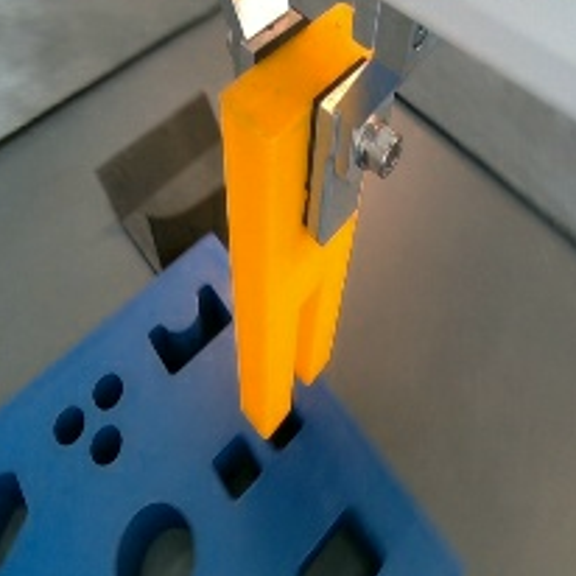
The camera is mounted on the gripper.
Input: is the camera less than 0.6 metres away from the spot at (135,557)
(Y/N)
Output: Y
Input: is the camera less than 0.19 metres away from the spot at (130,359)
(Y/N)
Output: N
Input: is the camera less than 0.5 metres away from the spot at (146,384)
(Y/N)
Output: Y
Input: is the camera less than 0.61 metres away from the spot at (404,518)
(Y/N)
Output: Y
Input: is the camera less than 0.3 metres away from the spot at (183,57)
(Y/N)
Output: N
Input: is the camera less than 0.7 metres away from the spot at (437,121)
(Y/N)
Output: Y
